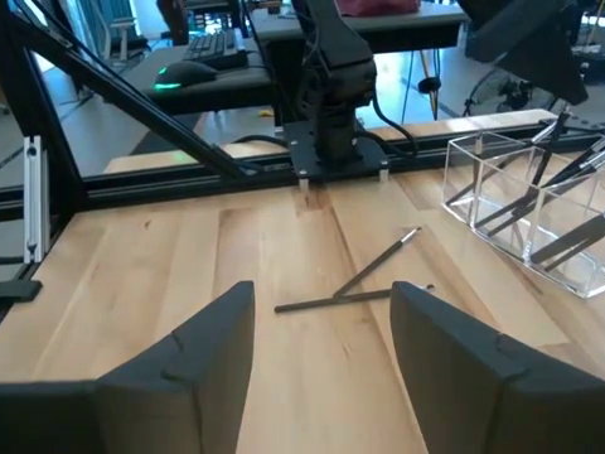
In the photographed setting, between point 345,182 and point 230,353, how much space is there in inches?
19.24

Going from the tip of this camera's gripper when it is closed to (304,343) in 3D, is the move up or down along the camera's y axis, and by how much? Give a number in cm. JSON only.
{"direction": "down", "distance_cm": 7.3}

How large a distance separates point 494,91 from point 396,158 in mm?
2409

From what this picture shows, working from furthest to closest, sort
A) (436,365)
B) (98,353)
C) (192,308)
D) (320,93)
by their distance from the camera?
(320,93)
(192,308)
(98,353)
(436,365)

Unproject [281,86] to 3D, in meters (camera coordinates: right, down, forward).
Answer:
(-0.042, -0.280, 0.815)

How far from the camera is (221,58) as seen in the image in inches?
34.68

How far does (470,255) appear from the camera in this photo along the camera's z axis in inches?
15.80

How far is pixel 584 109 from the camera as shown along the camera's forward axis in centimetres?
310.3

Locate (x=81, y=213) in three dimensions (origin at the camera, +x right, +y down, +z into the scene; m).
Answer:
(-0.293, -0.018, 0.528)

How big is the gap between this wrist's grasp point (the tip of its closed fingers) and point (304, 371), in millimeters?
211

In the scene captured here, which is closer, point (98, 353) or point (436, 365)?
point (436, 365)

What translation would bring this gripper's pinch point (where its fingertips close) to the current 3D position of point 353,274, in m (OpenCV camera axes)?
(0.042, 0.026, 0.282)

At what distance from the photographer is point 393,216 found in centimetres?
47.0

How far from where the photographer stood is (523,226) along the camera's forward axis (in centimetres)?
39.0

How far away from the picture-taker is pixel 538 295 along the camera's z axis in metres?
0.350

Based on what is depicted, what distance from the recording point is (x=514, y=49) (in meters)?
0.315

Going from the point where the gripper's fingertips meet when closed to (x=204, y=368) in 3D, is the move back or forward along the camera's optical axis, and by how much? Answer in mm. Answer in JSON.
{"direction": "back", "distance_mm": 49}

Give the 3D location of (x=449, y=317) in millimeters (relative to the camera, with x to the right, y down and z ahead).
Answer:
(30, 18, 84)

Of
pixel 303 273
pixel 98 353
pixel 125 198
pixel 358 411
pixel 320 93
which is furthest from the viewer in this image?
pixel 125 198

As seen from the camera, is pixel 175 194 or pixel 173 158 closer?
pixel 175 194

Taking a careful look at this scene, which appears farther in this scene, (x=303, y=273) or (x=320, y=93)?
(x=320, y=93)

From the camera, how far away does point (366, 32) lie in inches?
32.08

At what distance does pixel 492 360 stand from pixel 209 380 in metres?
0.045

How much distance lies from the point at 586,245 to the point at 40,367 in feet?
1.489

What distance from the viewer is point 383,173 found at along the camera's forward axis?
0.539 metres

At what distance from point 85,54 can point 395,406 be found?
48.1cm

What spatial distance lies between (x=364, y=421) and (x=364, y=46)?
40.4 centimetres
